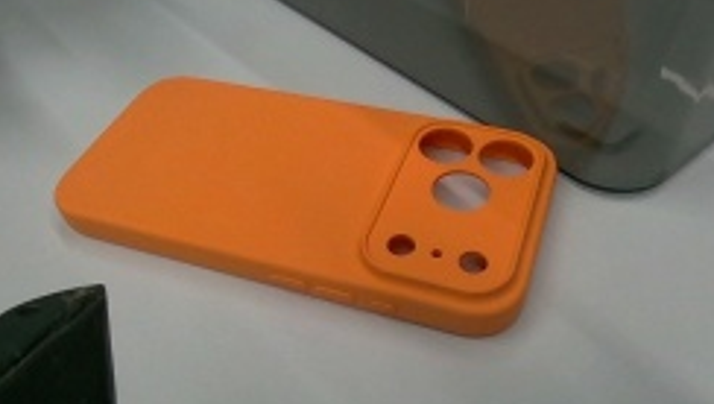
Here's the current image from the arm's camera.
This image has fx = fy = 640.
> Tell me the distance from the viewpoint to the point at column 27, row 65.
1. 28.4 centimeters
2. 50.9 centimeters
1
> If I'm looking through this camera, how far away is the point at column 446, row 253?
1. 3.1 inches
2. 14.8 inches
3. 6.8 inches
3
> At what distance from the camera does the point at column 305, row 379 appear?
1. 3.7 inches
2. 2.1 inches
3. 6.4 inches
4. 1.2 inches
3
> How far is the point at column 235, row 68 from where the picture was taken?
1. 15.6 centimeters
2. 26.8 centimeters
2
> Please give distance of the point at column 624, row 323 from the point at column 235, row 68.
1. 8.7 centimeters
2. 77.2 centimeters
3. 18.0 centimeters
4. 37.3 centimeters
3
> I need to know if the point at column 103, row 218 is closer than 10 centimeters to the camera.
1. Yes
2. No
2
